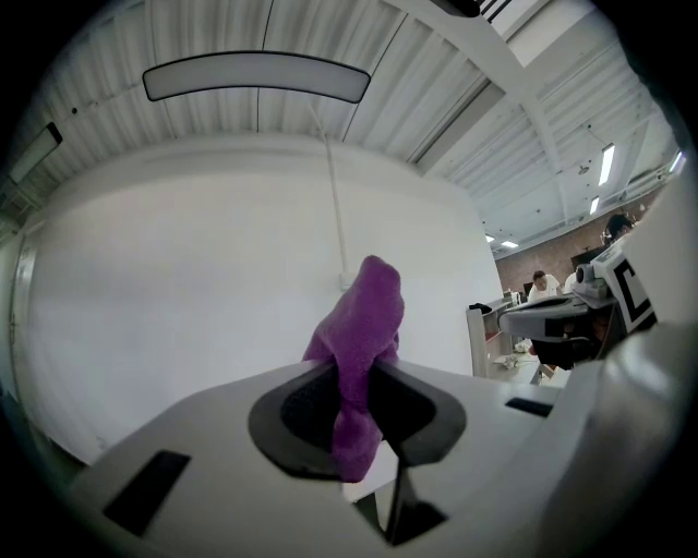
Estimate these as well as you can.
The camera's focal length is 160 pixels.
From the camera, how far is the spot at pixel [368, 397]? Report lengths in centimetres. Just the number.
9.4
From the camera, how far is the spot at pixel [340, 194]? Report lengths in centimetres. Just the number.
101.3
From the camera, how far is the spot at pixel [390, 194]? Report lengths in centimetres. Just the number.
119.1
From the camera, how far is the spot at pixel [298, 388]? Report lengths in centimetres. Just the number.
6.5
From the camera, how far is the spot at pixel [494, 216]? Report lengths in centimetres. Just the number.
266.9
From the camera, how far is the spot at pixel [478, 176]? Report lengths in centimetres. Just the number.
164.7
